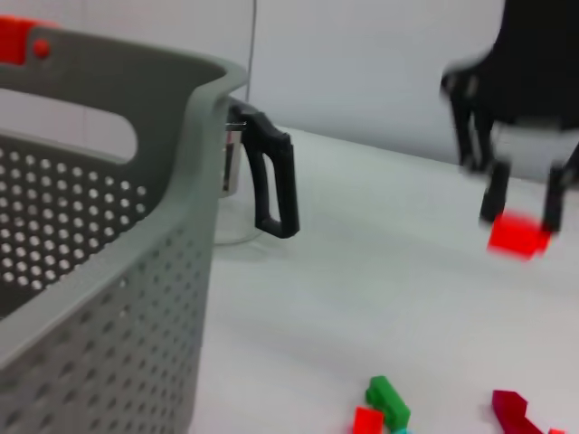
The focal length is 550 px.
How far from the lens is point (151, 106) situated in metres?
0.273

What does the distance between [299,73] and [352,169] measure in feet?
0.674

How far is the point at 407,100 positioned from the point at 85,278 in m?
0.732

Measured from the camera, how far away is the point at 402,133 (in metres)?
0.833

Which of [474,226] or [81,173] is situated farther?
[474,226]

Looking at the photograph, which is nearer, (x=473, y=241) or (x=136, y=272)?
(x=136, y=272)

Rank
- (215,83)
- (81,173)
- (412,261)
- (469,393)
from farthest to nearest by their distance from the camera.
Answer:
(412,261), (469,393), (81,173), (215,83)

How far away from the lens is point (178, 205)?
18.6 centimetres

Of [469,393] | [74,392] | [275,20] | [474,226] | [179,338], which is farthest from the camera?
[275,20]

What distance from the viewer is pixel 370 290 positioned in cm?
45.6

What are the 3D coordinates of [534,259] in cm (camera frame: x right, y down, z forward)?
(24.7, 4.0, 54.7)

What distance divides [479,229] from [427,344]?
0.781 ft

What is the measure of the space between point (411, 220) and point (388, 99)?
287 millimetres

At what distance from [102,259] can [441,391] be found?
0.274 meters

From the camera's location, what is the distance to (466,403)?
35.0 centimetres

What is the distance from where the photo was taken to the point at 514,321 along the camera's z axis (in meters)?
0.442

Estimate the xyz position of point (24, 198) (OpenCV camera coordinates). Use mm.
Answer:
(-149, -11, 322)

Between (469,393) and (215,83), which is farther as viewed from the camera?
(469,393)

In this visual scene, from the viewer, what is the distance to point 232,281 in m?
0.442

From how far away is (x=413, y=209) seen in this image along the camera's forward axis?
0.624 m

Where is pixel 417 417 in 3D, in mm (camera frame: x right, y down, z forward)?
(81, 120, 334)

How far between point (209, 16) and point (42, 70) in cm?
52.0

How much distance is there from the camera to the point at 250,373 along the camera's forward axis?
1.145 feet
